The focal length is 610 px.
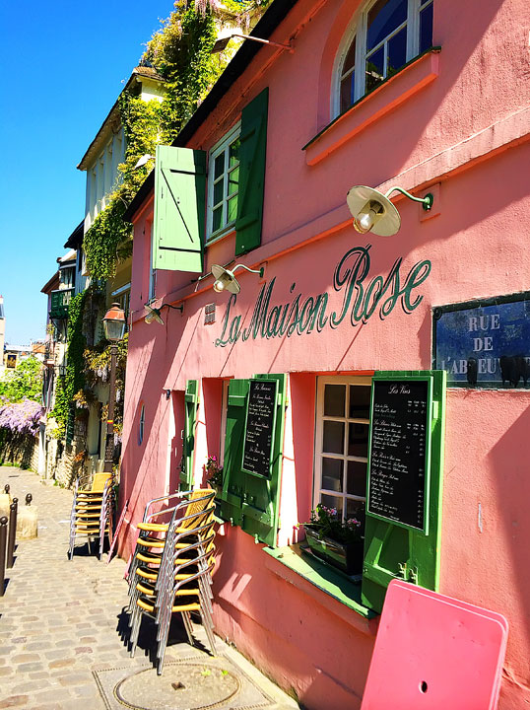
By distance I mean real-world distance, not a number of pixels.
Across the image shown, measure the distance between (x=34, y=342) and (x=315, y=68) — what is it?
4657 cm

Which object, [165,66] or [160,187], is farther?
[165,66]

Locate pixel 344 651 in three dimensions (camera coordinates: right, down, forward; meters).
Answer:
(0.53, 1.96, 4.05)

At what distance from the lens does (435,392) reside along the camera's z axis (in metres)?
3.30

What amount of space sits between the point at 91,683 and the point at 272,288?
12.2 ft

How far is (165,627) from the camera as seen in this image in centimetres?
534

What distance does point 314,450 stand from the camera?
5.10 m

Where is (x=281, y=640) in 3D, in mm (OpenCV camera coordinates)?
(131, 2296, 4918)

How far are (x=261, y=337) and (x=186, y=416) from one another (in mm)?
2164

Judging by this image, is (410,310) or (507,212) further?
(410,310)

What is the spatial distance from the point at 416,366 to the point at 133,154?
1213 cm

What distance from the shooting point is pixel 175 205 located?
7.50m

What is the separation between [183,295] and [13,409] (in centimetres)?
2554

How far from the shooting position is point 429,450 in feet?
10.8

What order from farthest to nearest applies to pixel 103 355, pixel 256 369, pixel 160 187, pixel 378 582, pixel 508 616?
pixel 103 355 → pixel 160 187 → pixel 256 369 → pixel 378 582 → pixel 508 616

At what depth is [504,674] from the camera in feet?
9.20

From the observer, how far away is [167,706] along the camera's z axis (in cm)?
469

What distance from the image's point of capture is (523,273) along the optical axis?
2904 millimetres

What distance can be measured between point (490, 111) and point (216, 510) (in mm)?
4633

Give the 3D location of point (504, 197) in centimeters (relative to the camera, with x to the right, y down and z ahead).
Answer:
(120, -78, 305)

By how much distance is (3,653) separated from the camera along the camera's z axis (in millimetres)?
5762

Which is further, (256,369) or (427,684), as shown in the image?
(256,369)

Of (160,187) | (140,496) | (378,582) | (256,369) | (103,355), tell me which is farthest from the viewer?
(103,355)
